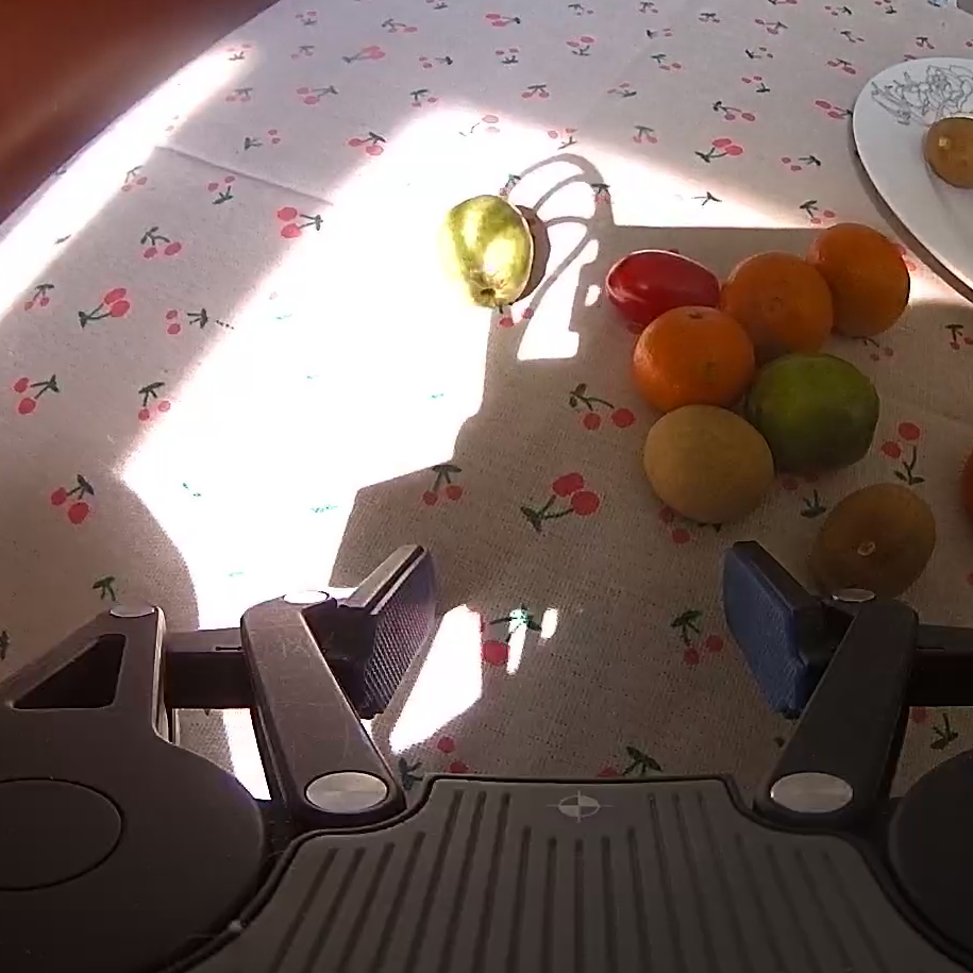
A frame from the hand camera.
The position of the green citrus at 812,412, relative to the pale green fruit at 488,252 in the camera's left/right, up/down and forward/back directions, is 8.0 cm to the right, 4.2 cm down and 3.2 cm back.
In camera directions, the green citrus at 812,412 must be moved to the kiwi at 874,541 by 1.1 cm to the right, 2.9 cm down and 1.5 cm back.
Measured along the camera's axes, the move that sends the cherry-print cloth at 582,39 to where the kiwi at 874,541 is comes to 6.6 cm to the right, 18.6 cm down and 16.5 cm back.
